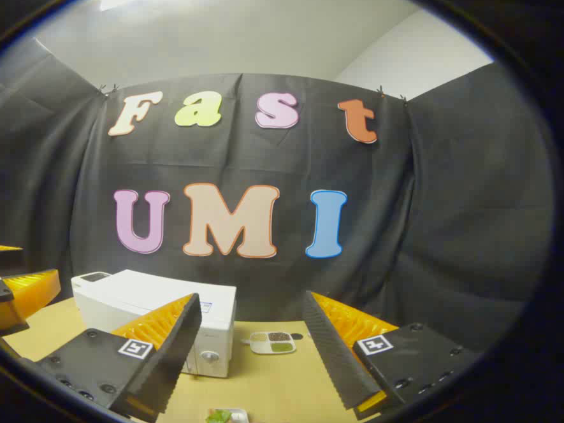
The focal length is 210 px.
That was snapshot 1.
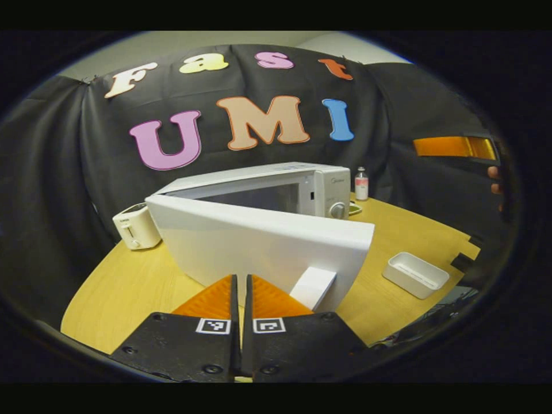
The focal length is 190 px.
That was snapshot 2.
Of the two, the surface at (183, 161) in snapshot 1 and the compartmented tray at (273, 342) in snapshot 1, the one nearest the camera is the compartmented tray at (273, 342) in snapshot 1.
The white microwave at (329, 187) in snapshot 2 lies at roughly 35 centimeters from the camera.
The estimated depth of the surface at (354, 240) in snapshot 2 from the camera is 11 centimeters.
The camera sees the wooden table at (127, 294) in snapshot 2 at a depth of 27 centimeters.
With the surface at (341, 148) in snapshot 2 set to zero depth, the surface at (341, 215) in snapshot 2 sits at -42 centimeters.
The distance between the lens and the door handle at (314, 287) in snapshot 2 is 12 centimeters.
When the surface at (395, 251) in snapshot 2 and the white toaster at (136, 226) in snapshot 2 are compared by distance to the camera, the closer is the surface at (395, 251) in snapshot 2.
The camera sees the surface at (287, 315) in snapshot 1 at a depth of 78 centimeters.
